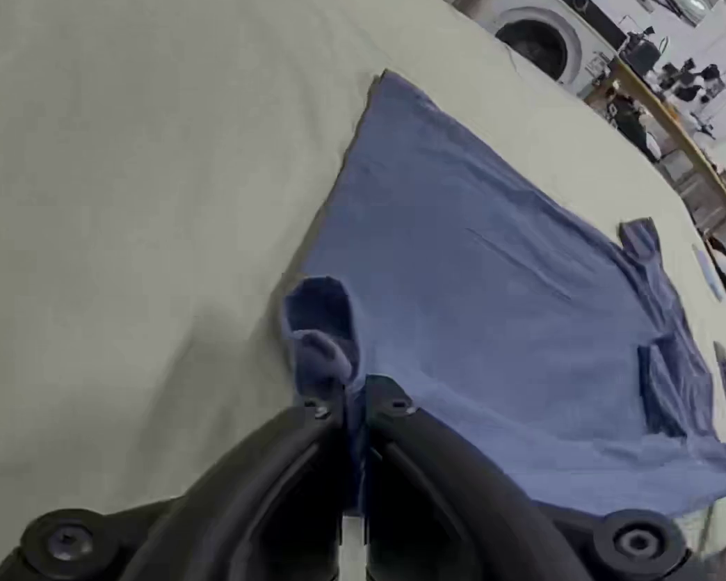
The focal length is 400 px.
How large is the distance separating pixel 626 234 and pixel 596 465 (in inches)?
17.04

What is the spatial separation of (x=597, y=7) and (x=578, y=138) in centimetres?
96.4

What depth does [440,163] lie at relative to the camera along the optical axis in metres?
0.341

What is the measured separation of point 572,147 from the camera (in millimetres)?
651

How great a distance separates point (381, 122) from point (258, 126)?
12.6 cm

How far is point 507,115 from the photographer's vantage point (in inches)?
21.45

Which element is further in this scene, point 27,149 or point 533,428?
point 533,428

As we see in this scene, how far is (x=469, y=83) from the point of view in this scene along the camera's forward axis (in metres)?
0.525

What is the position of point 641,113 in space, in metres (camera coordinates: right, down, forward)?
(3.301, -1.866, 3.558)

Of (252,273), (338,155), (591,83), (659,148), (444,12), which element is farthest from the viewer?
(659,148)

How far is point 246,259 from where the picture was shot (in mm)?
214

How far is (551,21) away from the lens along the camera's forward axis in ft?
3.886

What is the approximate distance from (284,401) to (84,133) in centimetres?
19.0

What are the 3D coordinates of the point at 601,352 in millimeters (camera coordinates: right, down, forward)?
(224, 68, 334)

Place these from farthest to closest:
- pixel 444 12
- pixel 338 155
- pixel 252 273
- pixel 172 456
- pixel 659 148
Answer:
pixel 659 148 > pixel 444 12 > pixel 338 155 > pixel 252 273 > pixel 172 456

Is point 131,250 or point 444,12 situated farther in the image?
point 444,12

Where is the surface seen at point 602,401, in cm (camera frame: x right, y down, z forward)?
(20.6, 10.6, 30.3)

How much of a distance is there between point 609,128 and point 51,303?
1320mm

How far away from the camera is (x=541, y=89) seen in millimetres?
773

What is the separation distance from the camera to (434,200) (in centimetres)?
30.8

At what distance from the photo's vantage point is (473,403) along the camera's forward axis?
0.233 m

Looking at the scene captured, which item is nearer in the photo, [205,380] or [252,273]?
[205,380]

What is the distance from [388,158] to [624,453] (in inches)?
12.90
